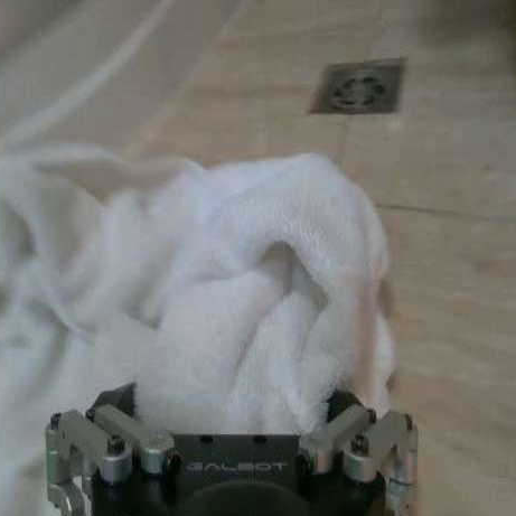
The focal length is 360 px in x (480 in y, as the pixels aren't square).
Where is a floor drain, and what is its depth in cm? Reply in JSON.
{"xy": [355, 88], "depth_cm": 46.6}
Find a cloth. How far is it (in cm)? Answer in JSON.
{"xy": [25, 282], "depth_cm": 31.4}
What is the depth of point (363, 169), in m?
0.380
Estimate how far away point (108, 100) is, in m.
0.495
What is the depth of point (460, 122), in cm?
37.6
